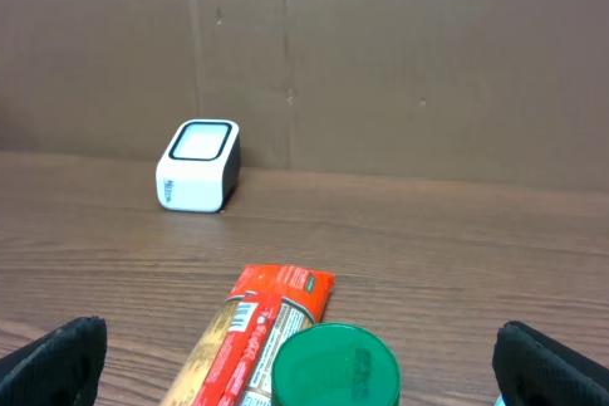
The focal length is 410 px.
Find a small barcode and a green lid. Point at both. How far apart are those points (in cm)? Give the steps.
Small barcode: at (245, 311), depth: about 30.1 cm
Green lid: at (334, 368), depth: about 20.3 cm
Offset in the image plane: about 5.8 cm
Depth offset = 30.1 - 20.3 = 9.8 cm
Total distance = sqrt(offset in the image plane^2 + depth offset^2) = sqrt(5.8^2 + 9.8^2) = 11.4 cm
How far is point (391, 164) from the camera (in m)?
0.609
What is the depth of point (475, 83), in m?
0.536
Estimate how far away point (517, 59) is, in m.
0.512
